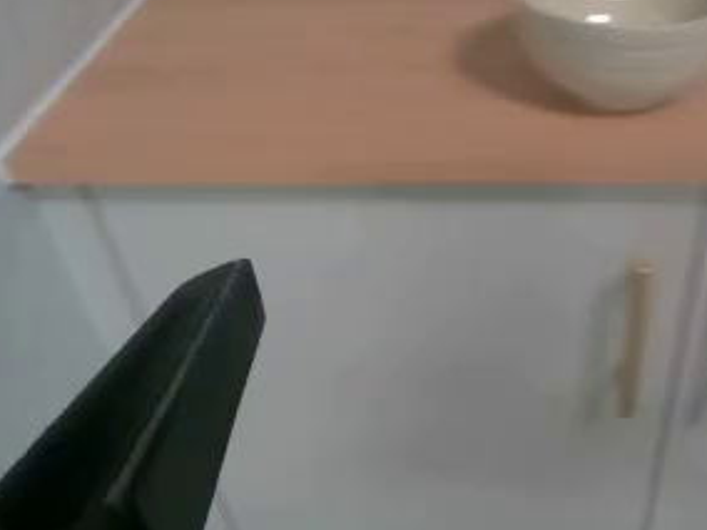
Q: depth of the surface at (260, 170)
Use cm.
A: 47.9
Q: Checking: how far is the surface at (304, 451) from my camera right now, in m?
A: 0.680
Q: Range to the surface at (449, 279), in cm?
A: 52.4
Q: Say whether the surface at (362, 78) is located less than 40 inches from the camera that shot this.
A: Yes.
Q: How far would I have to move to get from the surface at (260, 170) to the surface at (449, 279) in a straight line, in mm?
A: 136
